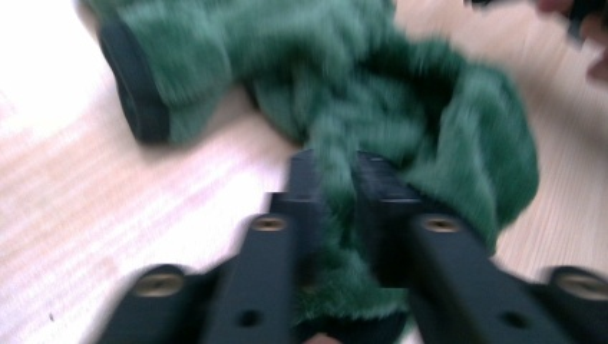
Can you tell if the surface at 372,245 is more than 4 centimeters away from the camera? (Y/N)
Y.
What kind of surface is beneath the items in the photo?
It is a light, wood-grained surface, like a tabletop.
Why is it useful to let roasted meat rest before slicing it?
Resting helps the meat hold on to its juices when it is cut.
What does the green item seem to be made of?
It seems to be made of a soft, fuzzy fabric such as fleece.
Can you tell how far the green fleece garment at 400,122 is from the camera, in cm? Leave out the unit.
15.8
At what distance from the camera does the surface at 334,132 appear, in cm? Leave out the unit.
13.4
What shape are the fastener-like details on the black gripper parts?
They look round.
